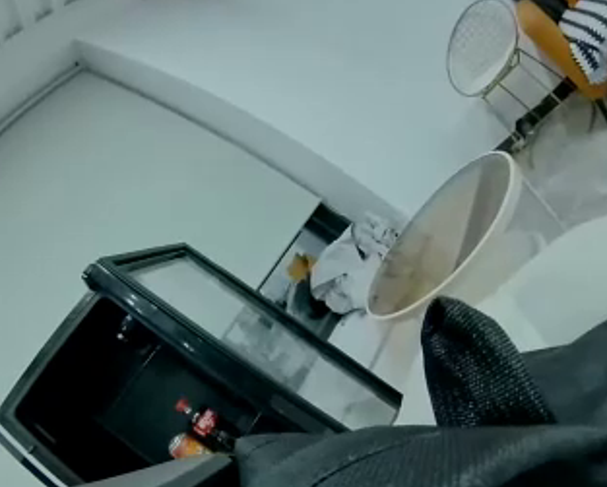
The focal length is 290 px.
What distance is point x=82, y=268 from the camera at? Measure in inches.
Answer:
39.7 inches
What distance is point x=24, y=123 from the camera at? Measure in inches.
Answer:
48.9 inches
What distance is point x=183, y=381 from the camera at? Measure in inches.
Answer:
22.7 inches
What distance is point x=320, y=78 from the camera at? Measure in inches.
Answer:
66.3 inches
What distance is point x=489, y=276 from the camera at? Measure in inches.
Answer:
23.8 inches
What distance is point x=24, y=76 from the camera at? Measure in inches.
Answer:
47.2 inches
